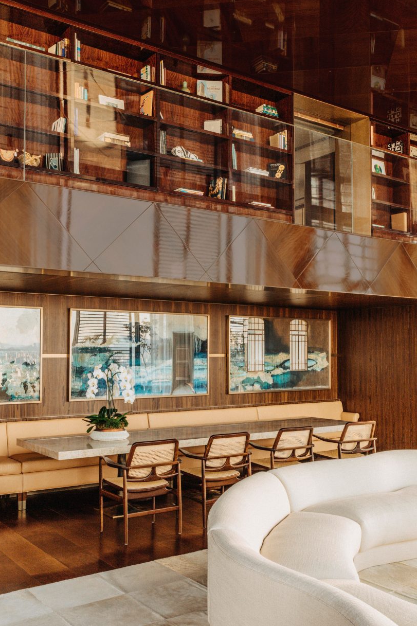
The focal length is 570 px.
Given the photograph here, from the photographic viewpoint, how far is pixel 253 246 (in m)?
5.70

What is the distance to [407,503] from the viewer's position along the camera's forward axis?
413cm

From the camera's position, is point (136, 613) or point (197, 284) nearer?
point (136, 613)

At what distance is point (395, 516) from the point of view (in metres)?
3.94

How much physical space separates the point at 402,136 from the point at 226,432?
17.6 ft

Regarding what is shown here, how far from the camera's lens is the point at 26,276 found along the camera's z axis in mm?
5019

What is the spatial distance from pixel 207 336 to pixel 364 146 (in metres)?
3.15

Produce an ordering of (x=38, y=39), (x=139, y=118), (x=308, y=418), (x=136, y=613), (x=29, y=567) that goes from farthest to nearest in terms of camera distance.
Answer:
(x=308, y=418), (x=38, y=39), (x=139, y=118), (x=29, y=567), (x=136, y=613)

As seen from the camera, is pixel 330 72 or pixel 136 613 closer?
pixel 136 613

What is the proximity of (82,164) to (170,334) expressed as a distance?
3.10 meters

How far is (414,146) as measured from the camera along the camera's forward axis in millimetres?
8828

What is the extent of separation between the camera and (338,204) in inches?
260

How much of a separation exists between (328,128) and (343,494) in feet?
18.4

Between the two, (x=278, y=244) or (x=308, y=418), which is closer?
(x=278, y=244)

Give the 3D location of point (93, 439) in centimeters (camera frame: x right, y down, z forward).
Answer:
(-112, 123, 555)

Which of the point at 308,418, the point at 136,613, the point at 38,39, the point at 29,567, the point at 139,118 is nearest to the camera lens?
the point at 136,613

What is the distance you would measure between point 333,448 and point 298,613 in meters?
6.90

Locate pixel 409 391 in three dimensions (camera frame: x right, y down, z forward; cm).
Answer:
(294, 115, 834)

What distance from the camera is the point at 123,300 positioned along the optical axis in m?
7.06

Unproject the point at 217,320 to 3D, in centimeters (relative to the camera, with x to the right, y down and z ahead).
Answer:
(13, 11, 793)

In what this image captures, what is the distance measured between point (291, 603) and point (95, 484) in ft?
17.1

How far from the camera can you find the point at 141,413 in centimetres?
707

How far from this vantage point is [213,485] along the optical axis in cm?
538
